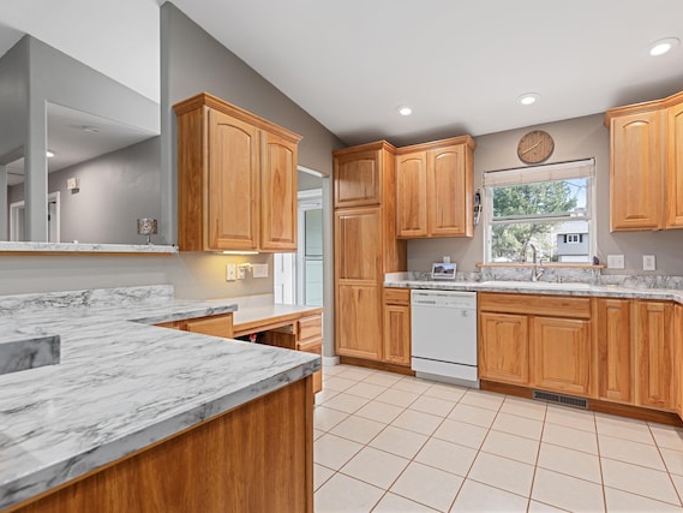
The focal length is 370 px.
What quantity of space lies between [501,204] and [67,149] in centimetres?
370

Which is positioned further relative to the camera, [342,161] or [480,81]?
[342,161]

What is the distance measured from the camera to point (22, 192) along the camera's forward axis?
235cm

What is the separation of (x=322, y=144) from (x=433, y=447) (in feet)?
9.79

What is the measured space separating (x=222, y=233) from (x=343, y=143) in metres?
2.21

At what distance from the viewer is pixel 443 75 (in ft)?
9.54

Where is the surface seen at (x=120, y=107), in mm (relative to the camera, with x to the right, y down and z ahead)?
(-1650, -1119, 2839)

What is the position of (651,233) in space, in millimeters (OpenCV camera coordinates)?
(2587, -192, 2933)

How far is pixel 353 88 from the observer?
3.24m

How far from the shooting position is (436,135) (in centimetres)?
386

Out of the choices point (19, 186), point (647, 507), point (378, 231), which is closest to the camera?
point (647, 507)

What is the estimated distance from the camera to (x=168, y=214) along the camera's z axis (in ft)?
8.48

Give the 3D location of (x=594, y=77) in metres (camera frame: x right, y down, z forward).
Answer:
(1.93, -1.36, 2.70)

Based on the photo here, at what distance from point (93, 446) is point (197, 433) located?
189mm

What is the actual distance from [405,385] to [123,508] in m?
3.04

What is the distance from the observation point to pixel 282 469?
2.80 feet

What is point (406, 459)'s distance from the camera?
7.04 feet

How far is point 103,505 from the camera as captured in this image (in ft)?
1.85

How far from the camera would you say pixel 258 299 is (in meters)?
3.18

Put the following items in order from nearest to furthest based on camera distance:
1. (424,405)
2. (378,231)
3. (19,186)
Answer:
(19,186), (424,405), (378,231)

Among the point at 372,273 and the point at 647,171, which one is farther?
the point at 372,273

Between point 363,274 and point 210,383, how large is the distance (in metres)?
3.08

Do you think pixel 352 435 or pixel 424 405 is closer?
pixel 352 435
